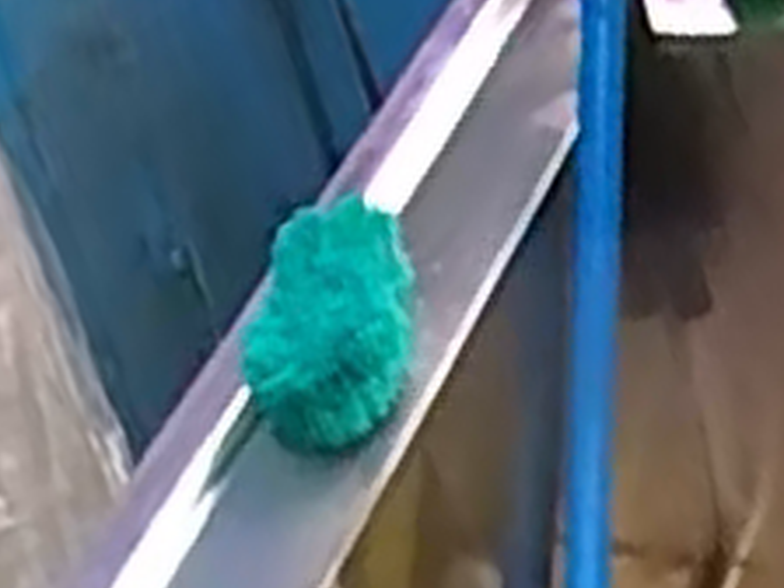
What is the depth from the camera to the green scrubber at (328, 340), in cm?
83.3
